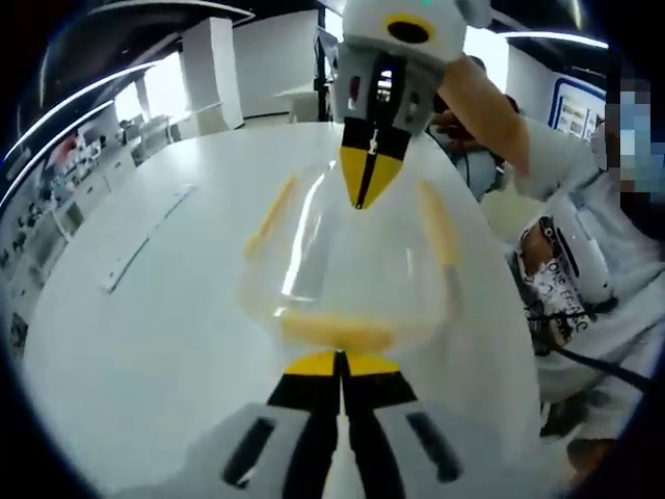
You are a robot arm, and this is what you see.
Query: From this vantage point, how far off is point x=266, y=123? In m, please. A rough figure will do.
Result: 3.48
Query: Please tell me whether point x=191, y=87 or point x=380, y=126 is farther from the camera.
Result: point x=191, y=87
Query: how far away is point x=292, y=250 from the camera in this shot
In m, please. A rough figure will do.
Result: 0.25
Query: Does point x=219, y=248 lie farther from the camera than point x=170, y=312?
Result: yes
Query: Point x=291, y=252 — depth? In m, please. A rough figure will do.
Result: 0.25
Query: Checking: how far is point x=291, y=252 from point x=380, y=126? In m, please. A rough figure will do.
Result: 0.17
